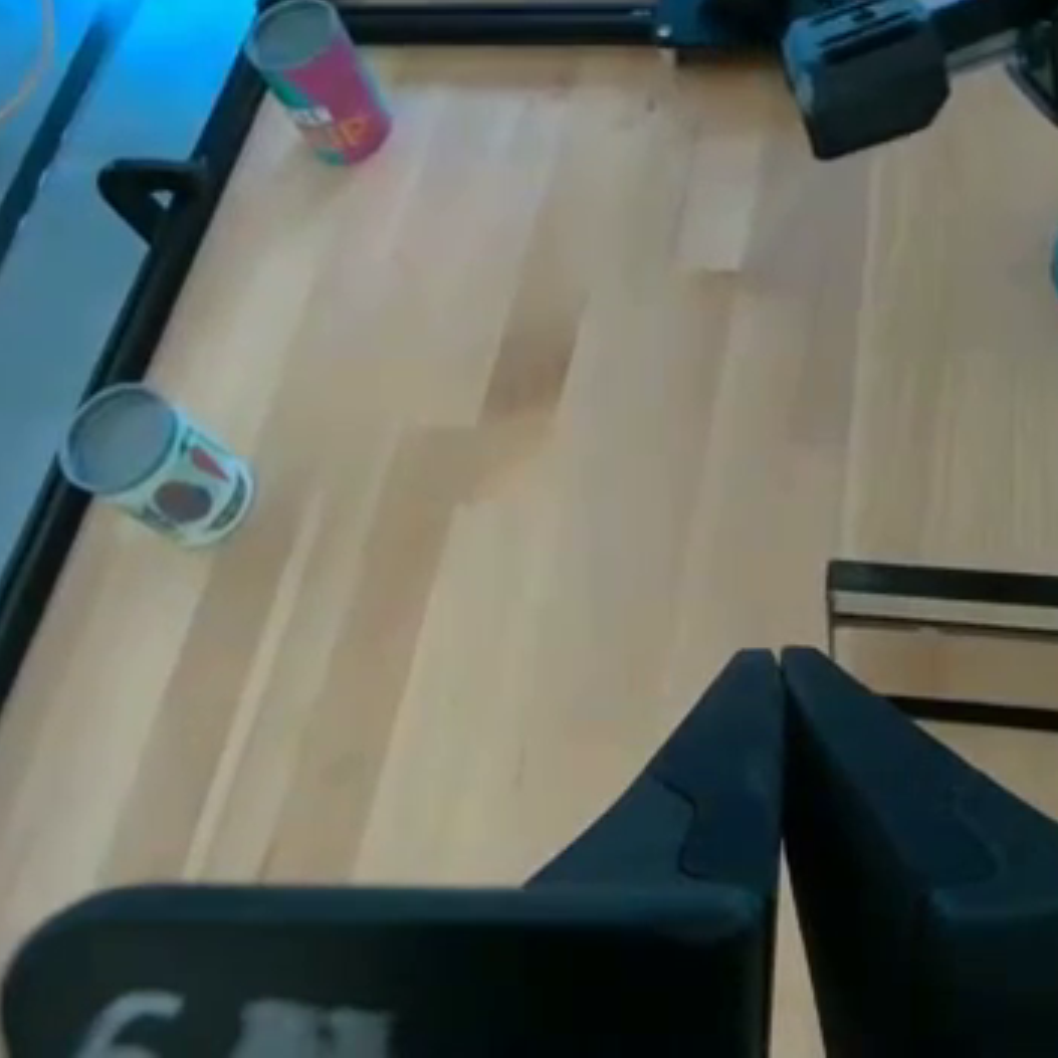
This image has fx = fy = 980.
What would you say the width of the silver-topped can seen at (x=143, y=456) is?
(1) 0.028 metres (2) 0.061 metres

2

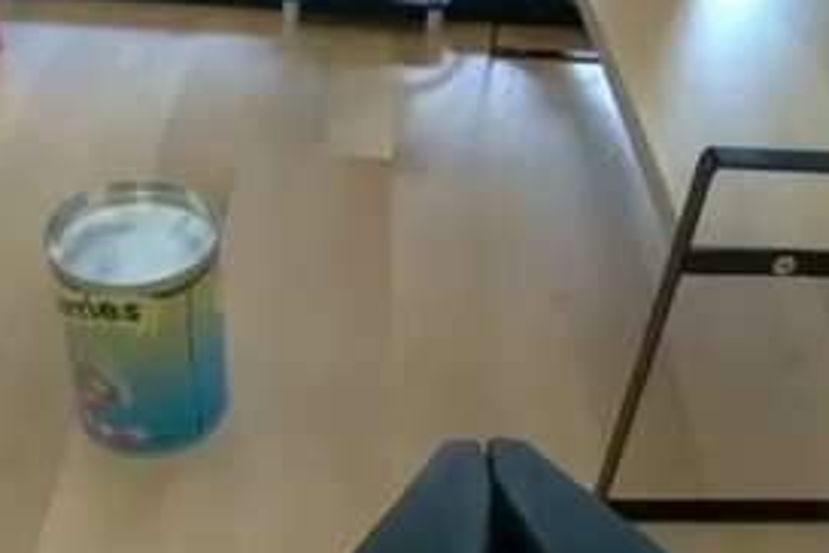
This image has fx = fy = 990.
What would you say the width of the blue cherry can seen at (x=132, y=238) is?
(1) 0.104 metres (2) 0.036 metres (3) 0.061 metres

3

